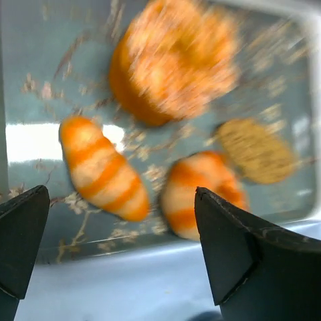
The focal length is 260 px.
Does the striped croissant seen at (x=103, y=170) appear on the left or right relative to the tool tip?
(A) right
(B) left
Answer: (B) left
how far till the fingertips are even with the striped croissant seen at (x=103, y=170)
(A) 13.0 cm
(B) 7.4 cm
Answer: (B) 7.4 cm
